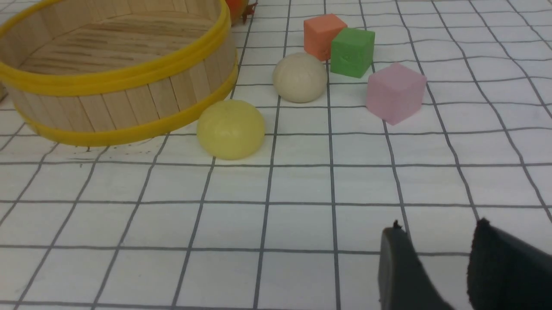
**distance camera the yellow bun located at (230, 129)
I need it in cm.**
Close to 30.6cm.

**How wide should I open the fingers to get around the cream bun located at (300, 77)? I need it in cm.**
5.1cm or so.

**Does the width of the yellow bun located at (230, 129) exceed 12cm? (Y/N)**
N.

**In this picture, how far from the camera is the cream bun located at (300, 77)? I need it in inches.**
13.9in, roughly.

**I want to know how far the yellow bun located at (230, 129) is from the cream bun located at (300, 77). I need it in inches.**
About 3.5in apart.

